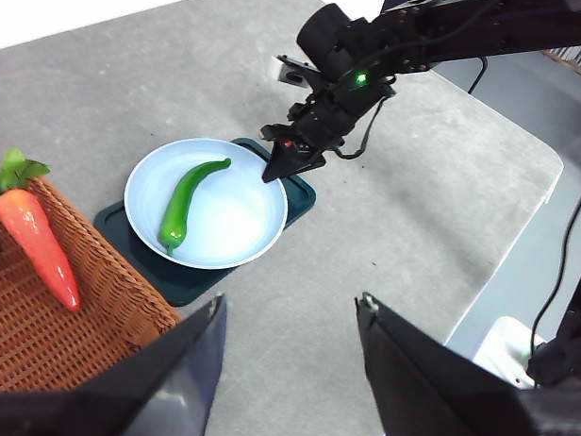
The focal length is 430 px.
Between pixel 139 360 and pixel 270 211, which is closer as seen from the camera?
pixel 139 360

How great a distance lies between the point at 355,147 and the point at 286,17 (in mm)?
411

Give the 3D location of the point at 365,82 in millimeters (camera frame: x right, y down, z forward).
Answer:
(78, -141, 447)

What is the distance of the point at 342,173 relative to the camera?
67.9 centimetres

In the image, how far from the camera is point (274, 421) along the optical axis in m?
0.429

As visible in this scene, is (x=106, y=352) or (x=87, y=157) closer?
(x=106, y=352)

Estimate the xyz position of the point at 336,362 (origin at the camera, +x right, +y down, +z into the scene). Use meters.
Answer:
(0.051, 0.163, 0.480)

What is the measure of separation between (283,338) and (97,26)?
653 mm

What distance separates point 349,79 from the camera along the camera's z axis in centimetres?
44.5

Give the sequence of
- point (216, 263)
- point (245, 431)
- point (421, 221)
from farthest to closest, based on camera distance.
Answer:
point (421, 221), point (216, 263), point (245, 431)

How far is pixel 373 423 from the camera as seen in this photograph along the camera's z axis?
0.448 m

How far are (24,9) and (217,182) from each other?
416 millimetres

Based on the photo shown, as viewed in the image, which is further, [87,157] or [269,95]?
[269,95]

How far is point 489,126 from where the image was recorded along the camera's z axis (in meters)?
0.850

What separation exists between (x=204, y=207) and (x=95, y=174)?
150 mm

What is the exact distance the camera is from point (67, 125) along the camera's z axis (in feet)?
2.026

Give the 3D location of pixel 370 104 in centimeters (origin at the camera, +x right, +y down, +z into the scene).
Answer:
(8.7, -12.5, 47.0)

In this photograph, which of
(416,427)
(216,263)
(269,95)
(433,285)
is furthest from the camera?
(269,95)

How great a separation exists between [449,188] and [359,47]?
0.359 m

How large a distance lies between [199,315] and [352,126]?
41.1 cm

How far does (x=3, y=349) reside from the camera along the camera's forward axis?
0.405 m

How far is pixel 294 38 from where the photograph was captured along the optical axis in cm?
90.1

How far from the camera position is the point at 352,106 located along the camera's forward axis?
466 mm
